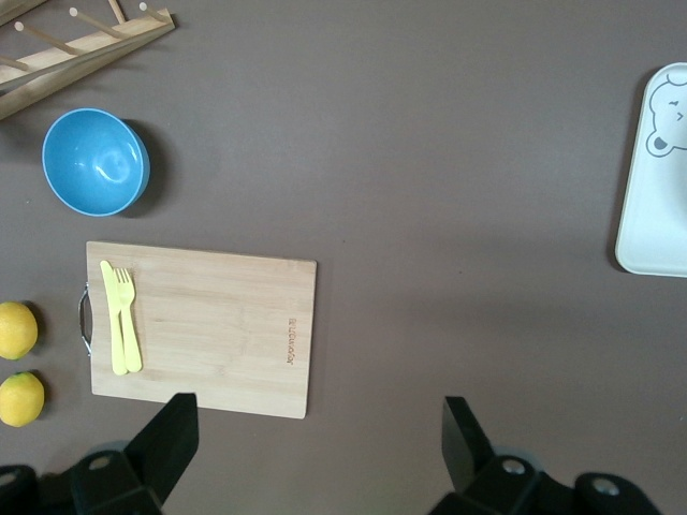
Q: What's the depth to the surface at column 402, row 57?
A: 53 cm
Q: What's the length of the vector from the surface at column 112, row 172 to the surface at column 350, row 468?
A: 55 cm
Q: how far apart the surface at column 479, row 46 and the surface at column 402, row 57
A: 10 cm
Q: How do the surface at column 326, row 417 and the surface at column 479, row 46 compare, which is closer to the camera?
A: the surface at column 479, row 46
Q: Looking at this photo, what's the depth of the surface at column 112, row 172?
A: 57 cm
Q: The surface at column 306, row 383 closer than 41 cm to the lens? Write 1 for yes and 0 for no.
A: 0
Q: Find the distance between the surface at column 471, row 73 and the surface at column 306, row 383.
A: 48 cm
